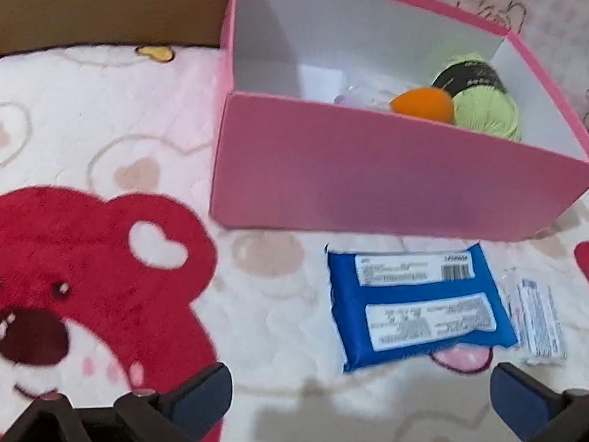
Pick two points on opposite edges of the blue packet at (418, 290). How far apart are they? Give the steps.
True span ~ 7.2 cm
Edge pixels: (413, 253), (428, 353)
Span in pixels = sqrt((428 - 413)**2 + (353 - 253)**2) = 101 px
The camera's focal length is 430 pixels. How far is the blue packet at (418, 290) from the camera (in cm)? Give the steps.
Distance from the camera = focal length * true span / span in pixels = 430 * 7.2 / 101 = 30.7 cm
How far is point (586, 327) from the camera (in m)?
0.348
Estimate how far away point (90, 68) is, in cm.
29.8
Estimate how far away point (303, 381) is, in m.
0.246
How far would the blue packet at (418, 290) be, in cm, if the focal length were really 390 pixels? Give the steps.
Distance from the camera = focal length * true span / span in pixels = 390 * 7.2 / 101 = 27.8 cm
